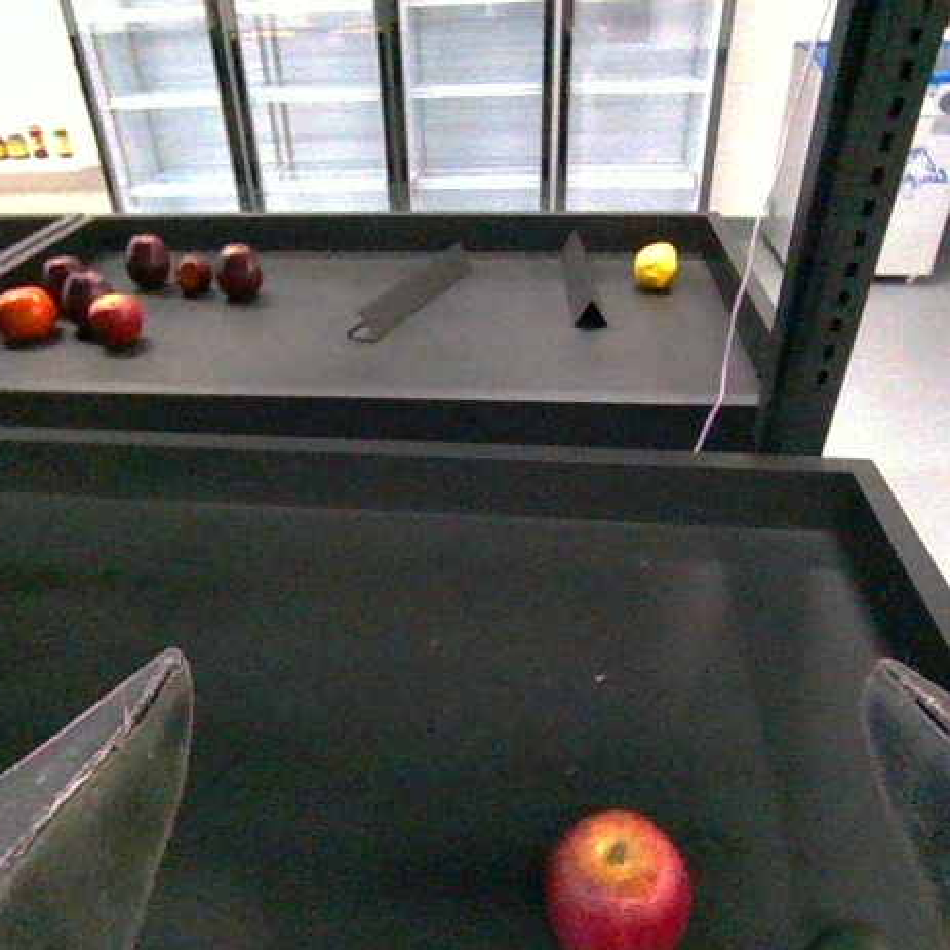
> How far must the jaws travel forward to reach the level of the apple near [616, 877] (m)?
around 0.197 meters
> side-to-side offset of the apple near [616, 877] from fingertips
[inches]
right 2.9 inches
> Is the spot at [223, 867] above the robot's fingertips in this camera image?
no
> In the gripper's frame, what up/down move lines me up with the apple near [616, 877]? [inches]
down 12.5 inches
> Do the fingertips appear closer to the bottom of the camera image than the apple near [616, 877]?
no
